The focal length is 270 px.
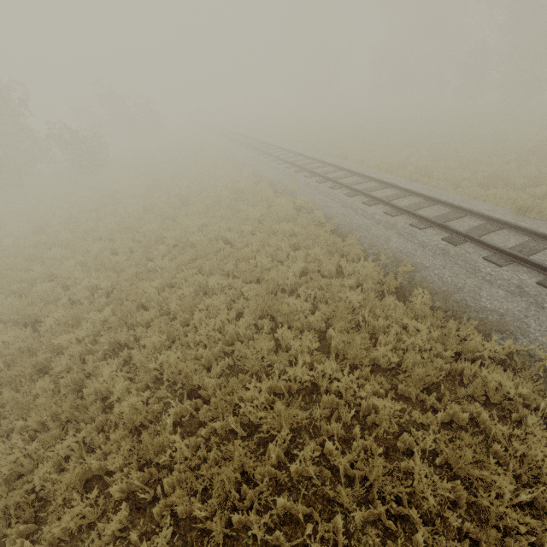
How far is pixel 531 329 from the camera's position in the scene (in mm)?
5285

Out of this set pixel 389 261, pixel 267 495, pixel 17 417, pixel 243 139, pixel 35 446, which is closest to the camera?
pixel 267 495

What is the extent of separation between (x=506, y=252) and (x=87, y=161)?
2552 cm

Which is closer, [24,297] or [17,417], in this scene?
[17,417]

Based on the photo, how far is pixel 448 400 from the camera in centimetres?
483

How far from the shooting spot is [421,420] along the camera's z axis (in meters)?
4.44

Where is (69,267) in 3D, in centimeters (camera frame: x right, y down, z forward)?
(-700, -22, 939)

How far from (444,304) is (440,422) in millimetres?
2796

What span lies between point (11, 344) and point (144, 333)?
3239mm

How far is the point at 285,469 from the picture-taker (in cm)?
419

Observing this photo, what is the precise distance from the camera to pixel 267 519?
3551 mm

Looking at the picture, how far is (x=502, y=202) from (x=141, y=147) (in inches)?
1294

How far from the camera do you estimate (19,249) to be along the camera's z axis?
10680mm

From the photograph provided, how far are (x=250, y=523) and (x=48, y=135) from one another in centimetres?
2561

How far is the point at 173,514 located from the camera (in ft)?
12.7

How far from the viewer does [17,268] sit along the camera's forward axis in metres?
9.36

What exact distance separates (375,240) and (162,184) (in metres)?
13.5

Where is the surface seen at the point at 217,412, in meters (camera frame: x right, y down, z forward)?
(-0.98, 2.43, 4.78)

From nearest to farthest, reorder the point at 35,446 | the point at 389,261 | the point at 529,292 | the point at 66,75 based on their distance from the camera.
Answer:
the point at 35,446, the point at 529,292, the point at 389,261, the point at 66,75

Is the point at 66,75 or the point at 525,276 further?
the point at 66,75

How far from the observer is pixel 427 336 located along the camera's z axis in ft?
17.6

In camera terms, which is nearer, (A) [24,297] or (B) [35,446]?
(B) [35,446]
